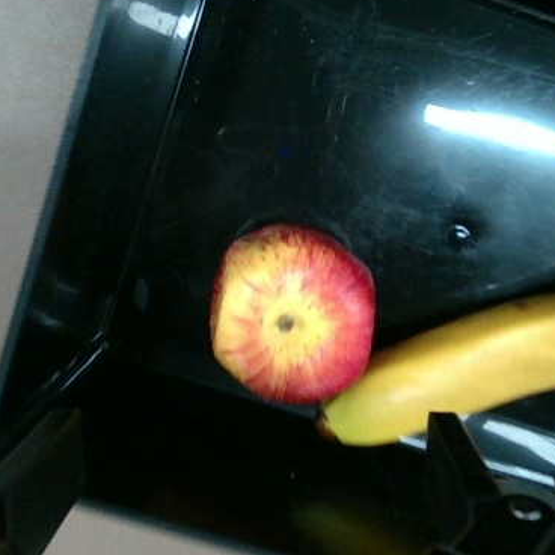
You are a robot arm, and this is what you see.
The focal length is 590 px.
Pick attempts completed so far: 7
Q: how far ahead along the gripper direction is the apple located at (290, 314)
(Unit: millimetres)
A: 56
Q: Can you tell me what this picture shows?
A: A red and yellow fruit that looks like an apple sits next to a banana in a shiny black tray, with dark gripper fingers at the lower edge.
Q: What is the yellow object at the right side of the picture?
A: A banana
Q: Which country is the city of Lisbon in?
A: Lisbon is in Portugal.
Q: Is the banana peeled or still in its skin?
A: The part of the banana in view is still in its skin.
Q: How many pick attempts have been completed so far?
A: So far, 7 pick attempts have been completed.
